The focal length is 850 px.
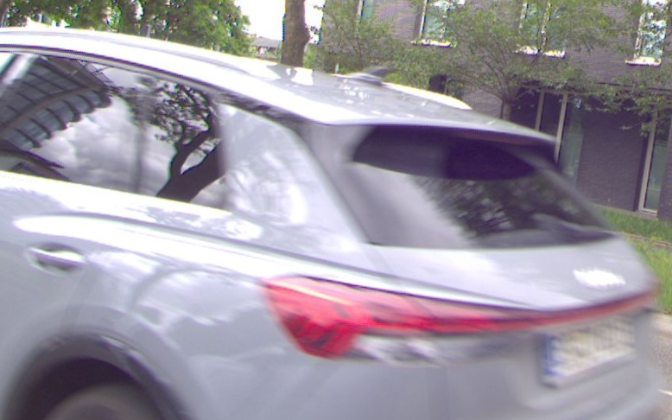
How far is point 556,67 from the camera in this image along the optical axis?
743 inches

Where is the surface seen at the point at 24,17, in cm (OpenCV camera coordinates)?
(-1112, -691, 3403)

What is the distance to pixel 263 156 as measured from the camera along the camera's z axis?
2.22 m

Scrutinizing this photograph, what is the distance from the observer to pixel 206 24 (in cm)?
3697

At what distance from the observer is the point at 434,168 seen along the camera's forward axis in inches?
74.8

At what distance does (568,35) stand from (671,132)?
11.0ft

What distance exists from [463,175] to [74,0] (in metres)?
34.2

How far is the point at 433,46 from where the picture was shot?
67.5 ft

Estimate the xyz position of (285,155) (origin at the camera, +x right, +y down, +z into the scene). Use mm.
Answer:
(-114, -130, 2132)

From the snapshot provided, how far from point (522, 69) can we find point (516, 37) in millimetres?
2346

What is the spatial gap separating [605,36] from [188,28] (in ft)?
79.8

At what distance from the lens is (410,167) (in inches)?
76.4

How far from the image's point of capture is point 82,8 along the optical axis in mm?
37637

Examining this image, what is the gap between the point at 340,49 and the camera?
21113 mm

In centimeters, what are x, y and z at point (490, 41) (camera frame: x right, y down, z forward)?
(326, -344, 1779)

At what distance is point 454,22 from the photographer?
1756 cm
